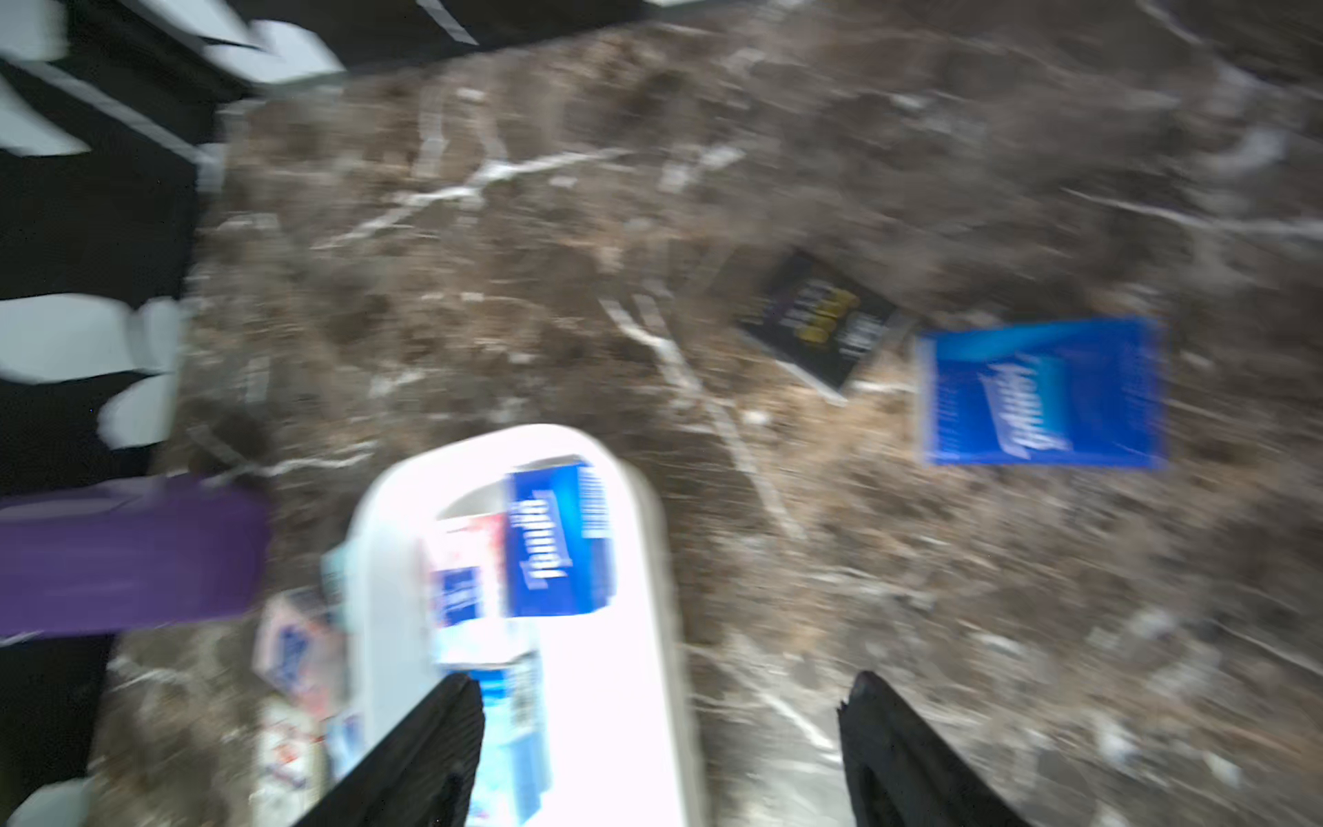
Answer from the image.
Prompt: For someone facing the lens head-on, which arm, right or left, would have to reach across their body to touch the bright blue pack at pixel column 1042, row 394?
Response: right

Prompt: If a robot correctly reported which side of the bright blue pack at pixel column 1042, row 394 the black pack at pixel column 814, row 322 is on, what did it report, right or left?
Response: left

